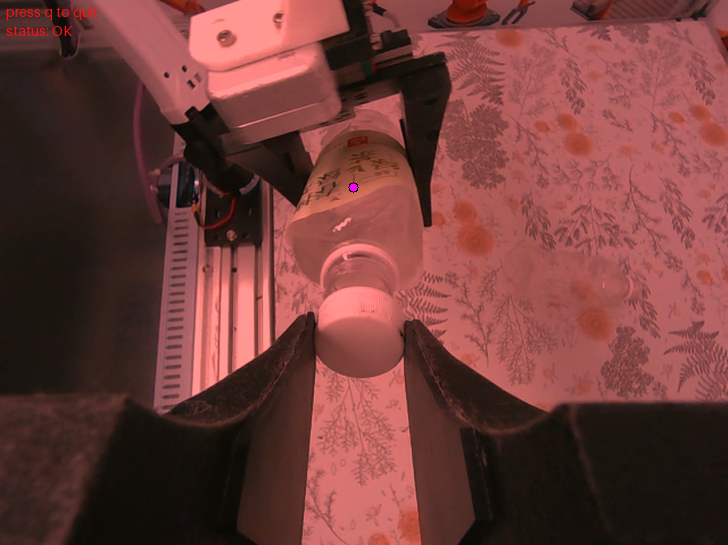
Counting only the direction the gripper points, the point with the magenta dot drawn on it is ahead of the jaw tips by 0.070 m.
